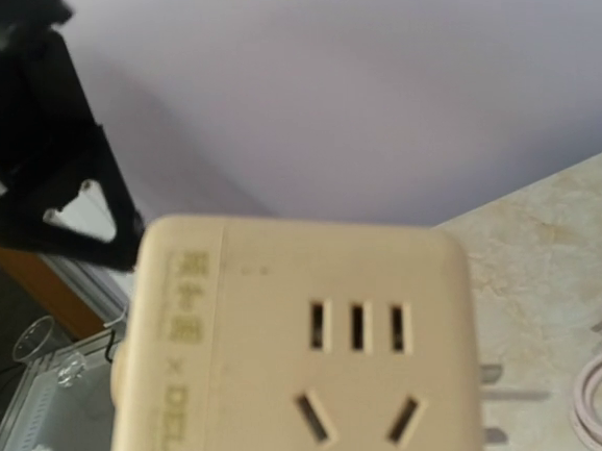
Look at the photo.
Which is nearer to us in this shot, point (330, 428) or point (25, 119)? Point (330, 428).
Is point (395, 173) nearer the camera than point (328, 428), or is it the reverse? Point (328, 428).
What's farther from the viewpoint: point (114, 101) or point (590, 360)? Point (114, 101).
